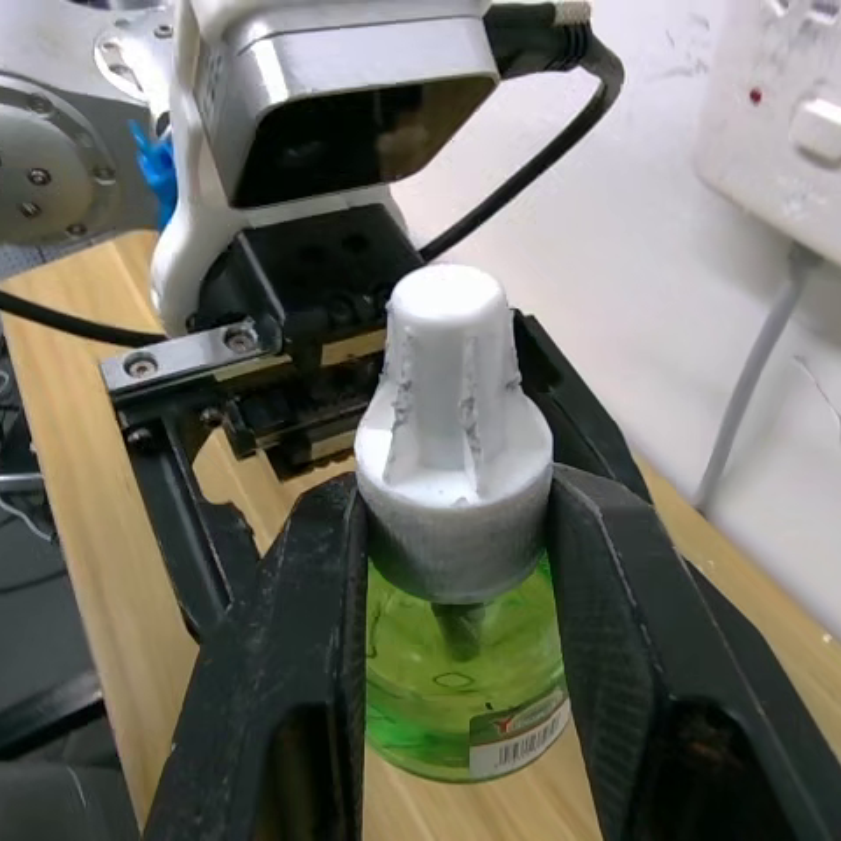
> The white cap at (452,438) — real length? (Unit: centimetres) Answer in JSON.
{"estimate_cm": 4.5}
> Does a 1 cm opening suffice to grasp the white cap at (452,438) across its width? Answer in JSON.
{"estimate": false}
> I'm trying to figure out if the green translucent liquid bottle at (468,696) or the white cap at (452,438) is closer to the camera. Which? Answer in JSON.
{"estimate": "white cap"}
